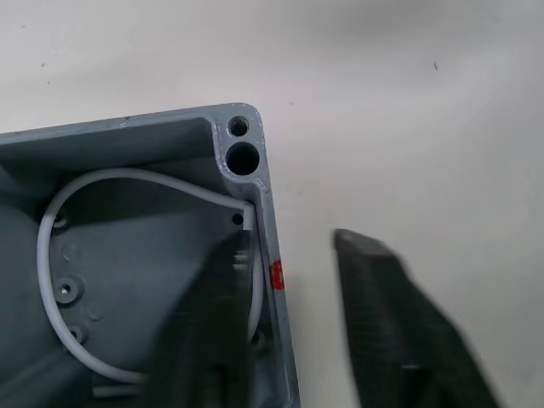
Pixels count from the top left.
Query: Depth of the surface at (313, 184) from the viewer?
Result: 117 mm.
Query: Quick check: how far is the surface at (466, 301) from the surface at (72, 286)?
Result: 110 mm.
Query: Estimate depth: the surface at (138, 44).
Result: 119 mm.
Query: Say the depth of the surface at (256, 120).
Result: 82 mm.
Query: Range to the surface at (303, 180)?
Result: 117 mm.
Query: does the camera sit more than 51 mm from the surface at (230, 25)
Result: Yes.
